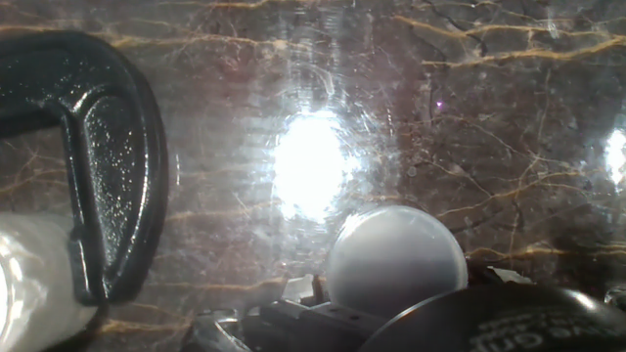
[request] Need to know the nearer one: the spot at <152, 67> or the spot at <78, 315>. Use a full sentence.
[reply] Between the spot at <152, 67> and the spot at <78, 315>, the one closer to the camera is the spot at <78, 315>.
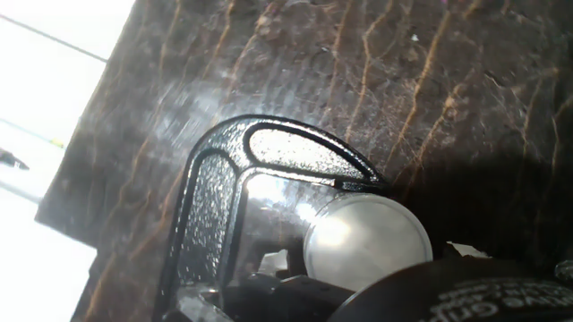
[request] Need to know the nearer one: the lid near <367, 241> or the spot at <453, 198>. Use a full sentence.
[reply] Between the lid near <367, 241> and the spot at <453, 198>, the one closer to the camera is the lid near <367, 241>.
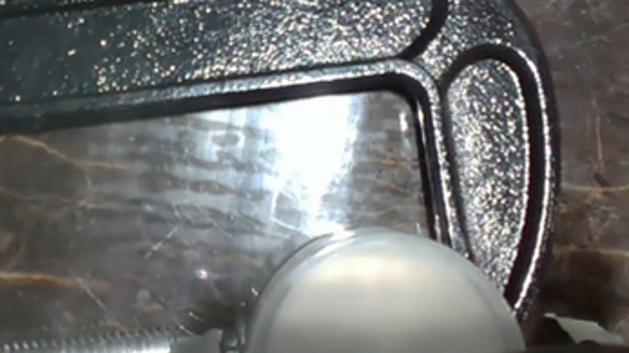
[request] Need to know the nearer one: the clamp near <95, 57> or the spot at <368, 312>. Use a full sentence.
[reply] Between the clamp near <95, 57> and the spot at <368, 312>, the one closer to the camera is the spot at <368, 312>.
